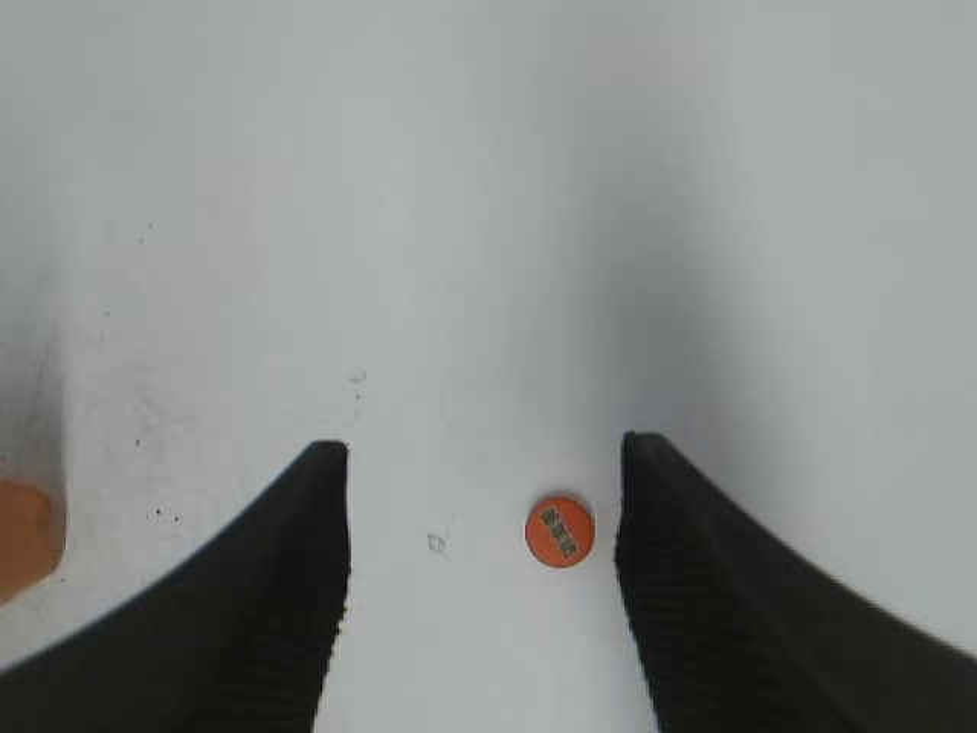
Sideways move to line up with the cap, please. right: 34 mm
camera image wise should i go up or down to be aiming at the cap down
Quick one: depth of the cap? 313 mm
